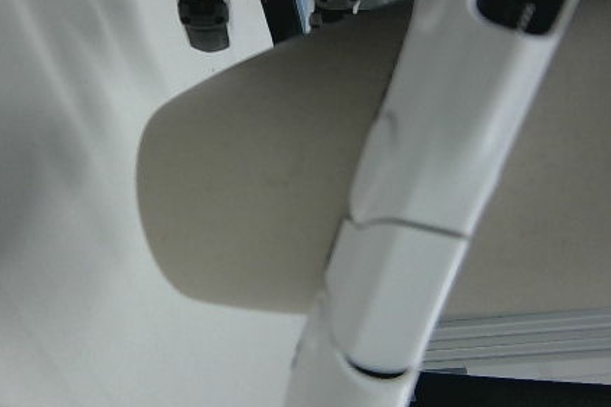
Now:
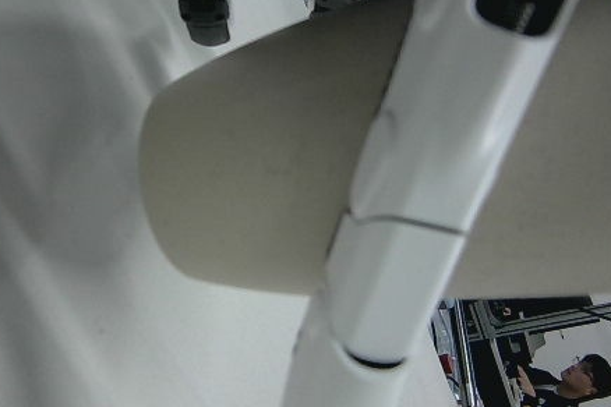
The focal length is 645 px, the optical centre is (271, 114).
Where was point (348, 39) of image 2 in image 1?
moved
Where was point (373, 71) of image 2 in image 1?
moved
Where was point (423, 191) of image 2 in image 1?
moved
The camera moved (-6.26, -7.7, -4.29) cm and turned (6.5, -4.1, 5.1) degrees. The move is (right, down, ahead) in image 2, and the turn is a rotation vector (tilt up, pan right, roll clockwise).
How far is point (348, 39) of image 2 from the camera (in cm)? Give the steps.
Match in image 1: it moved, so can't triangulate
Depth by eye ≈ 12.0 cm
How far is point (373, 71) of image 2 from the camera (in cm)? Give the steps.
Match in image 1: it moved, so can't triangulate
Depth by eye ≈ 11.4 cm
